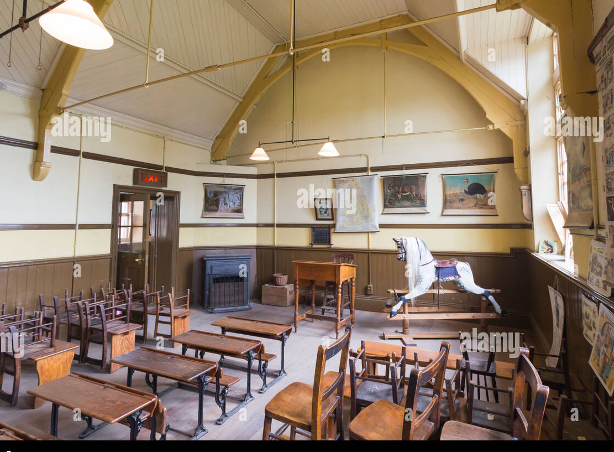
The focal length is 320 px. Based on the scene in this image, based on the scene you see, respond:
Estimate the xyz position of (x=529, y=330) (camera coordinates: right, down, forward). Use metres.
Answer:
(3.83, 1.79, 5.28)

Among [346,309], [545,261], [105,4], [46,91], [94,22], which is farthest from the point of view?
[346,309]

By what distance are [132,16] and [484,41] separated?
5.66 m

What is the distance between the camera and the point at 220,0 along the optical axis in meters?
6.04

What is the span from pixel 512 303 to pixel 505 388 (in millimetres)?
2716

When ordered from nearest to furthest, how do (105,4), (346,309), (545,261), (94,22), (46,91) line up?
1. (94,22)
2. (545,261)
3. (105,4)
4. (46,91)
5. (346,309)

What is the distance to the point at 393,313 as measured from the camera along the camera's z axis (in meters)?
5.13

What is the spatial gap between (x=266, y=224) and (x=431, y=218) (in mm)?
4016

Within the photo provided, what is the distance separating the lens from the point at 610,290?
6.73ft

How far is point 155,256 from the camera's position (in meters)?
7.52

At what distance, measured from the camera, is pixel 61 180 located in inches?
226

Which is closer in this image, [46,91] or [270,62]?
[46,91]

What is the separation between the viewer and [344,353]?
2.29 metres

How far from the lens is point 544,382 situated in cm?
265

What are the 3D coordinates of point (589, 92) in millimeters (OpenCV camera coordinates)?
(2074, -976, 2223)

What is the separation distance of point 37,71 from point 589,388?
7.90 m

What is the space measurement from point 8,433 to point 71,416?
155 centimetres

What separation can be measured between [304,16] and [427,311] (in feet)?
20.2

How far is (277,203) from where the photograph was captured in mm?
8085

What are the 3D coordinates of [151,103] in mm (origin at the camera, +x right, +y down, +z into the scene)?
(-3151, -2488, 6753)

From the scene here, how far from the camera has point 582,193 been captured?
2.54m

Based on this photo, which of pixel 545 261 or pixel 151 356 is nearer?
pixel 151 356

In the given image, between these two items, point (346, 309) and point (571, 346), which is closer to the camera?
point (571, 346)
